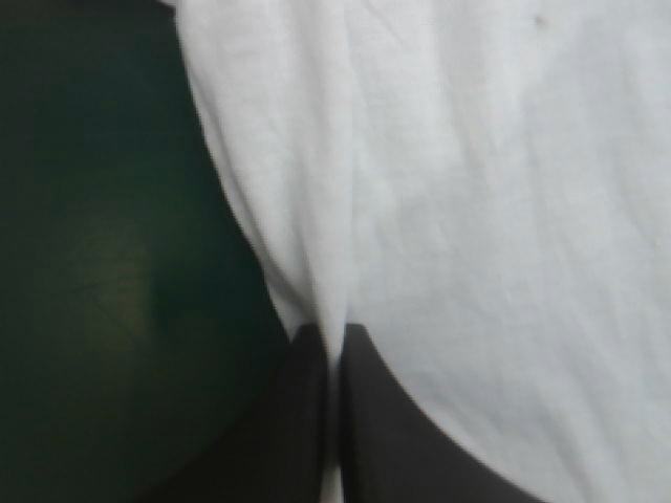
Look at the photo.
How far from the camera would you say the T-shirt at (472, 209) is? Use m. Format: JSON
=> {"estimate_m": 0.129}
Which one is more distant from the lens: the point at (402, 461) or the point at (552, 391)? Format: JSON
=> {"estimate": "point at (552, 391)"}
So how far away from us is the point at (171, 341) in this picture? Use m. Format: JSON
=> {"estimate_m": 0.124}
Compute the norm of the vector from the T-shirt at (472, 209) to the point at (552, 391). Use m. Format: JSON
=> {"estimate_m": 0.049}
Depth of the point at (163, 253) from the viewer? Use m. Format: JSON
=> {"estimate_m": 0.120}
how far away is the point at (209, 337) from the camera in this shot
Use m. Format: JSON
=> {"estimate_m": 0.123}
